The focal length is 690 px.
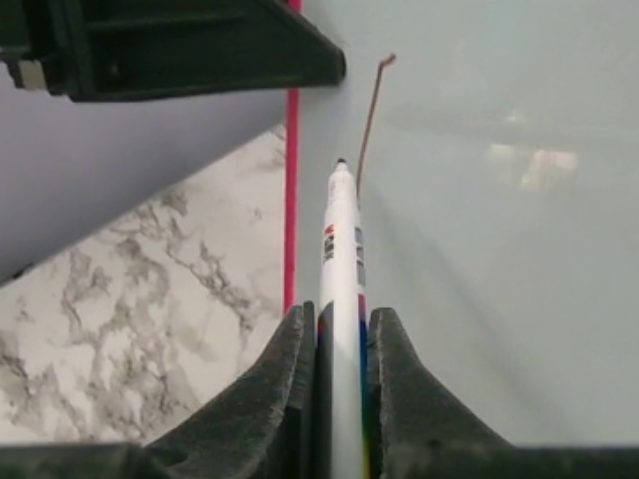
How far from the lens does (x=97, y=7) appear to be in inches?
8.69

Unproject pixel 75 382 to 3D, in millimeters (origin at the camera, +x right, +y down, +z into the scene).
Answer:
(-172, 101, 506)

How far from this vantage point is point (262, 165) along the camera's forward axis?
59.8 centimetres

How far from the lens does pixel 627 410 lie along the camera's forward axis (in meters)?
0.195

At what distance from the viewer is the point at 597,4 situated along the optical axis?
0.522 ft

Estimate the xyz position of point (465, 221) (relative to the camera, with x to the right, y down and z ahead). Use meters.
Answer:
(0.046, -0.005, 0.214)

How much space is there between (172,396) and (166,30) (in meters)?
0.304

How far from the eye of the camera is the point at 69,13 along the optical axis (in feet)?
0.708

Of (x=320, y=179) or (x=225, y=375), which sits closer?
(x=320, y=179)

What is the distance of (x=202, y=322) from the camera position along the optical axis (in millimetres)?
506

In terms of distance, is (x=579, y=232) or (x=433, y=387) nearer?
(x=433, y=387)

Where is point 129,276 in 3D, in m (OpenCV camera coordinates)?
(-0.148, 0.029, 0.558)

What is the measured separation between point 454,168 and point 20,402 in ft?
1.360

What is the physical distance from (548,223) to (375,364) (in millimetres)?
101

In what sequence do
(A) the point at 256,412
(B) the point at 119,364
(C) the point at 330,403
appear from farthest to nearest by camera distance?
(B) the point at 119,364, (C) the point at 330,403, (A) the point at 256,412

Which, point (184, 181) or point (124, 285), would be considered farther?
point (184, 181)

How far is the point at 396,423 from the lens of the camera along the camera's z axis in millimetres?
86

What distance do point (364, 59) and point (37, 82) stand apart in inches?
3.97

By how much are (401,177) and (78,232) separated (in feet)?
1.588

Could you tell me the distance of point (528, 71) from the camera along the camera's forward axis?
0.180m

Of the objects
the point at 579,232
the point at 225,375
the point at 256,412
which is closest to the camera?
the point at 256,412

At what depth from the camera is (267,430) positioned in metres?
0.086

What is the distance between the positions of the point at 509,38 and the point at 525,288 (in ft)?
0.244
